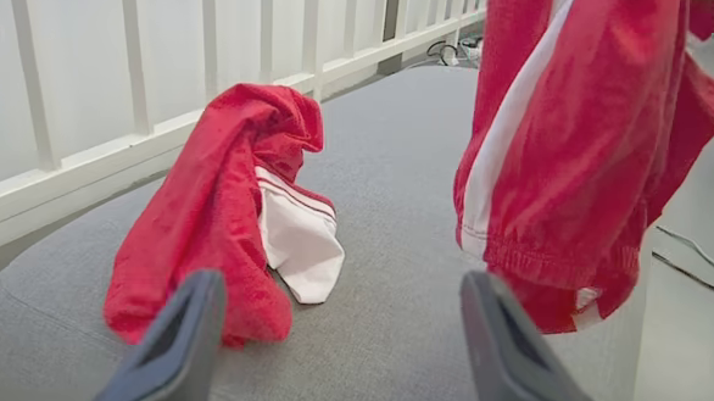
Depth of point (160, 148) from the viewer?
A) 1797 mm B) 3073 mm C) 1050 mm D) 614 mm
C) 1050 mm
Which is nearest the camera out of point (251, 122) and point (556, 102)?
A) point (251, 122) B) point (556, 102)
B) point (556, 102)
What is the distance between the camera and point (703, 187)?
A) 1029 mm B) 1864 mm
B) 1864 mm
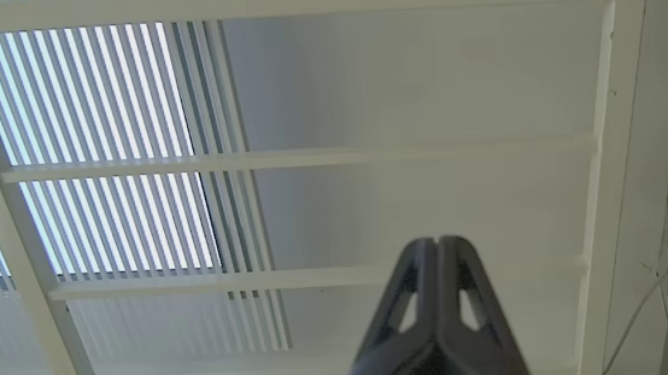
Depth of point (168, 341) from the viewer?
A) 1833 mm B) 1137 mm
B) 1137 mm
Which is nearest the camera out of point (660, 165) and point (145, 11)?
A) point (145, 11) B) point (660, 165)
A) point (145, 11)
What is the distance between the camera and point (288, 189)?
A) 1017 mm B) 1485 mm
A) 1017 mm
